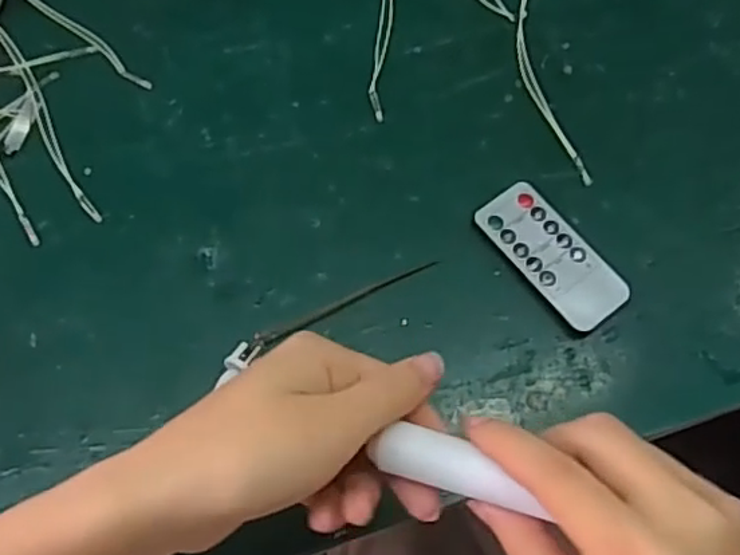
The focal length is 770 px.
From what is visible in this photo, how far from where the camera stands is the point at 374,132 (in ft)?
1.41

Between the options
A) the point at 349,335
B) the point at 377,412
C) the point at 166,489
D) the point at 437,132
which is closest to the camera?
the point at 166,489

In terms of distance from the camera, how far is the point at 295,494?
25.6cm

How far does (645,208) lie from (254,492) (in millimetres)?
276

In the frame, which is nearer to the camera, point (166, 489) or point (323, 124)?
point (166, 489)

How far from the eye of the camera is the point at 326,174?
0.42 m

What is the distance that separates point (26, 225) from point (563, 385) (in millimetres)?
283

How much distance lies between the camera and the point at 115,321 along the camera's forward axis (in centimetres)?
38.0

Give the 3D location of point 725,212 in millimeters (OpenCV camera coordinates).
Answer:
(196, -36, 420)

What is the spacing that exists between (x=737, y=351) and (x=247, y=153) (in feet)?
0.91

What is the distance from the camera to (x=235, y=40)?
17.76 inches

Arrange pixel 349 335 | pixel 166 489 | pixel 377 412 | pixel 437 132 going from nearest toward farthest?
pixel 166 489 < pixel 377 412 < pixel 349 335 < pixel 437 132

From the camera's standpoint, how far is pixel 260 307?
383mm

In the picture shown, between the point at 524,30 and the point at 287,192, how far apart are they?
179mm

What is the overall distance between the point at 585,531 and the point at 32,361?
268 millimetres

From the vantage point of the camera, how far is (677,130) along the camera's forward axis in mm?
438

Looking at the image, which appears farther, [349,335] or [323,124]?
[323,124]

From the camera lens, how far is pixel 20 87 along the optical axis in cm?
42.5

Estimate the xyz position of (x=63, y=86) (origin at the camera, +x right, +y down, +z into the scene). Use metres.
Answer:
(-0.173, -0.108, 0.432)

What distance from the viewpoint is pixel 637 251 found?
407mm

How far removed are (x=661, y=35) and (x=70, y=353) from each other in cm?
38.4

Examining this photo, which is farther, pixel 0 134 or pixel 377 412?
pixel 0 134

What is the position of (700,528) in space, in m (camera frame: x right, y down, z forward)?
(0.094, 0.071, 0.218)
